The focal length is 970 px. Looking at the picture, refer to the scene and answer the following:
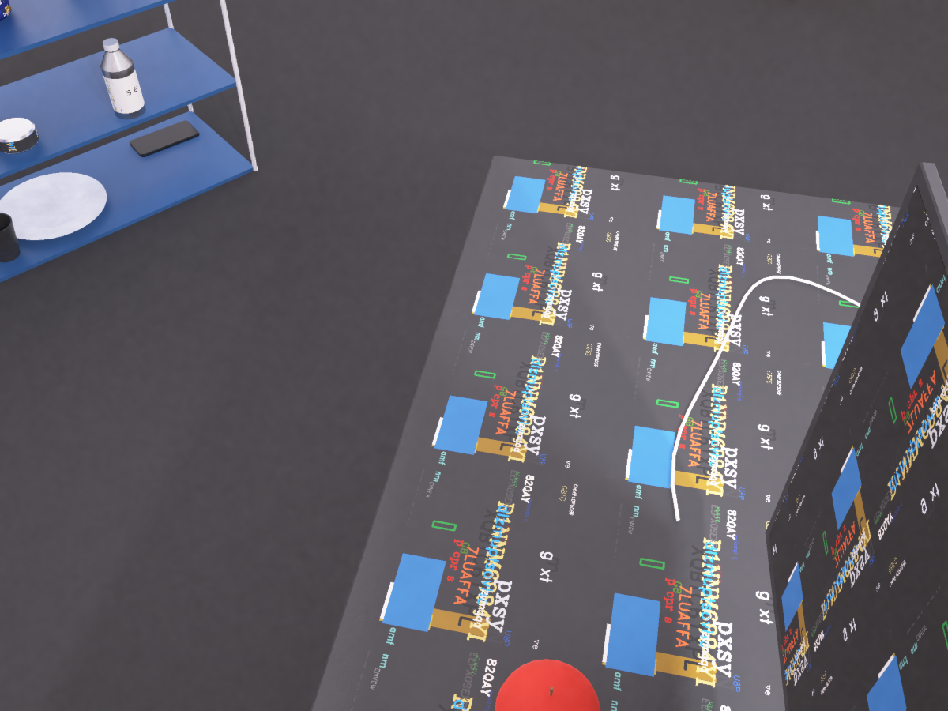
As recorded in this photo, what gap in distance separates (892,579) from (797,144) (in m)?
2.087

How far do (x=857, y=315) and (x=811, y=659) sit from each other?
0.224 metres

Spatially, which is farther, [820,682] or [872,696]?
[820,682]

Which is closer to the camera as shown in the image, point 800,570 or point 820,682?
point 820,682

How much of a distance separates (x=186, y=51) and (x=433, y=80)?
0.662 metres

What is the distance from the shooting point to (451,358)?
3.332 feet

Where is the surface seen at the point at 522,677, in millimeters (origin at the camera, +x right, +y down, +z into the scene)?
(36, 236, 709)

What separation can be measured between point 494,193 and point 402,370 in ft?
2.396

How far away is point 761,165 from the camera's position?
2340mm

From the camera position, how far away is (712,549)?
86.0 centimetres

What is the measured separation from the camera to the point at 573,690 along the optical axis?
2.290ft

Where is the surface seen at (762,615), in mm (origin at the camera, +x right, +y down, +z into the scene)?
(244, 220, 816)

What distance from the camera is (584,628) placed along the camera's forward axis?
80.8 centimetres

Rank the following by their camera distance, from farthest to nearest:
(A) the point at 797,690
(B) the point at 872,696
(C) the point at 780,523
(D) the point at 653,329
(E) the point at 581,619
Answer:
(D) the point at 653,329 → (E) the point at 581,619 → (C) the point at 780,523 → (A) the point at 797,690 → (B) the point at 872,696

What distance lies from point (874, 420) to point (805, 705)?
0.210 m

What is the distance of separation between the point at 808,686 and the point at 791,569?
8.8 centimetres

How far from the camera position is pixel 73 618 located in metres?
1.518

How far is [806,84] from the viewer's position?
2.589 m

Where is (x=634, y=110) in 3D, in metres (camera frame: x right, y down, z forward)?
(0.416, -0.635, 2.499)

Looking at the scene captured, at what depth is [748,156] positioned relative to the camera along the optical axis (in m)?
2.364

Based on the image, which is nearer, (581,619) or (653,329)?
(581,619)

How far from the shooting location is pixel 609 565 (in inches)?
33.41

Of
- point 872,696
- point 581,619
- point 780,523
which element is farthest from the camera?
point 581,619
